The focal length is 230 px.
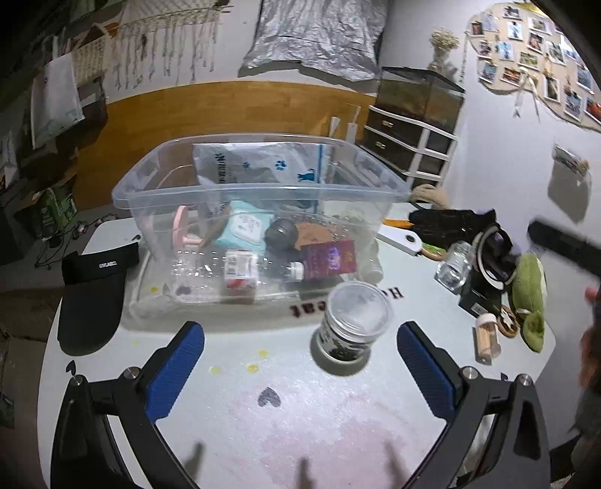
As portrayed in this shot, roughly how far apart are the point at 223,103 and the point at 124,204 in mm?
919

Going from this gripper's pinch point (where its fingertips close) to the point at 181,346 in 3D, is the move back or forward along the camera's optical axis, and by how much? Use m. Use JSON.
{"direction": "back", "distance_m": 0.046}

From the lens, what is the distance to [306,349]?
0.312m

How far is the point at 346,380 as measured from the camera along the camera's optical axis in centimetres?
28.0

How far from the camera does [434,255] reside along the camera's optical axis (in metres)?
0.504

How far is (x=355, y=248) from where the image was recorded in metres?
0.342

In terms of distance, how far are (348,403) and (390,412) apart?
6.2 centimetres

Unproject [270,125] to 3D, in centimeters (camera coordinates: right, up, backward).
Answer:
(-13.6, 62.9, -96.6)

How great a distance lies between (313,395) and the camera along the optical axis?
10.25 inches

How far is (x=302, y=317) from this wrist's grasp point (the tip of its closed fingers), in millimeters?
231

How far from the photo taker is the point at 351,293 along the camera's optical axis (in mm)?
291

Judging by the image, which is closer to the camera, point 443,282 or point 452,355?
point 452,355

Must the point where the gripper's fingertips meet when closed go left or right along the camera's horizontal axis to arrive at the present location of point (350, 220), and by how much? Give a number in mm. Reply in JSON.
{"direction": "right", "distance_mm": 66}

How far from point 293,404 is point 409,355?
21.7cm

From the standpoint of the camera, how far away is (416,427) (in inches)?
8.72

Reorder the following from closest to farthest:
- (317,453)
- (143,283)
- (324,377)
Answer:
(317,453)
(324,377)
(143,283)

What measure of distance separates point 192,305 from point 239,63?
101.7cm

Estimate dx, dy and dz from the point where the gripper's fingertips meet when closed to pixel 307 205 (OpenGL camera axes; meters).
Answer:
(0.010, 0.093, -0.124)

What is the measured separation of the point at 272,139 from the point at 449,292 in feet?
1.604

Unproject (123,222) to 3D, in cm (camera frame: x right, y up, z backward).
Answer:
(-47.0, 9.4, -48.1)

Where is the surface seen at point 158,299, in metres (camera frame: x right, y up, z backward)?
(-0.240, -0.070, -0.337)

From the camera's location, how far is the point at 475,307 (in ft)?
1.201

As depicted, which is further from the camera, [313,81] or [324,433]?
[313,81]

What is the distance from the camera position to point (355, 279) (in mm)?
394

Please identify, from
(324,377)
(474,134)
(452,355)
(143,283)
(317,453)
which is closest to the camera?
(317,453)

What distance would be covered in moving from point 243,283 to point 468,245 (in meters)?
0.538
